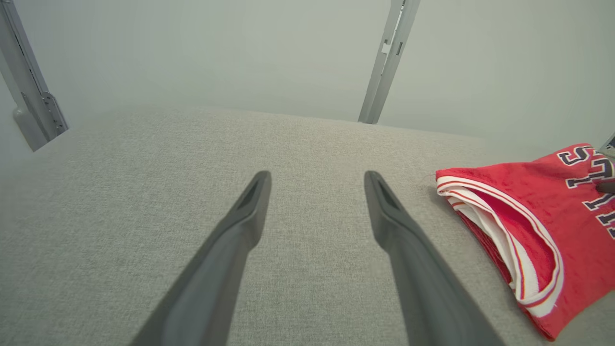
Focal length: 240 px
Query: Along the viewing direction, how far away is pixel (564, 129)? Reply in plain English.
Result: Seen from the camera, pixel (564, 129) lies at a depth of 859 millimeters.
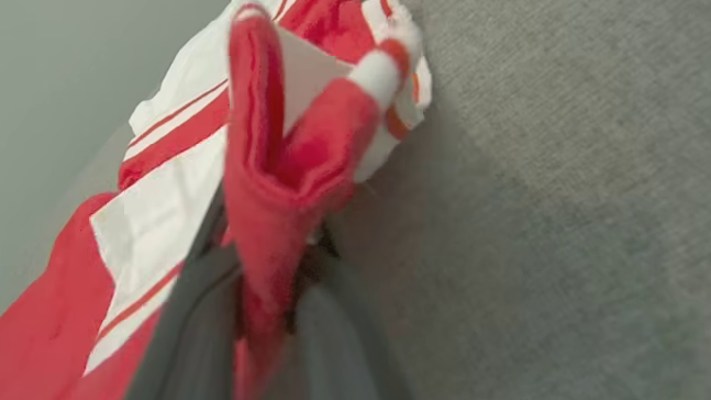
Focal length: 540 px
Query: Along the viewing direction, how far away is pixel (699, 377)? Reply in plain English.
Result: Seen from the camera, pixel (699, 377) lies at a depth of 120 millimeters.
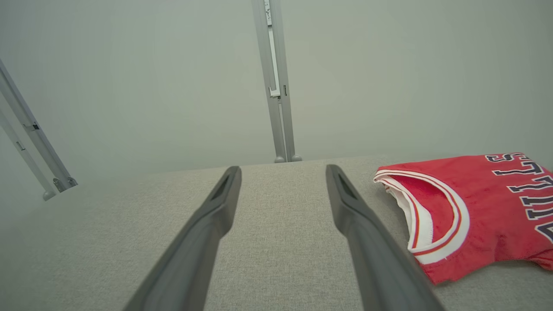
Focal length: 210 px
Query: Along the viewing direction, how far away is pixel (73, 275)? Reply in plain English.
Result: Seen from the camera, pixel (73, 275) lies at a depth of 285 millimeters.
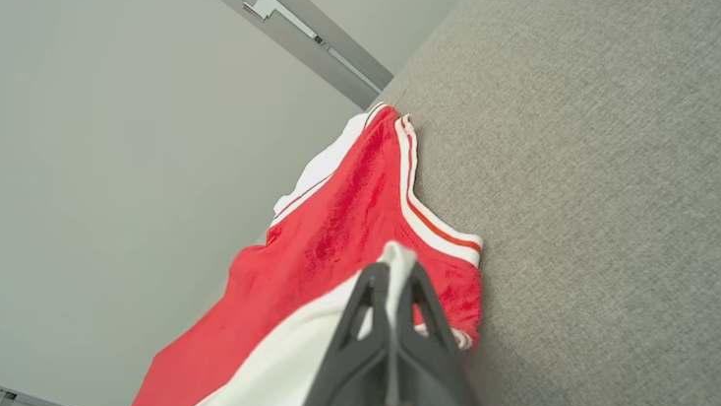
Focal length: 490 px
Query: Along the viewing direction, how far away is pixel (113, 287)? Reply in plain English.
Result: Seen from the camera, pixel (113, 287) lies at a depth of 926 millimeters.
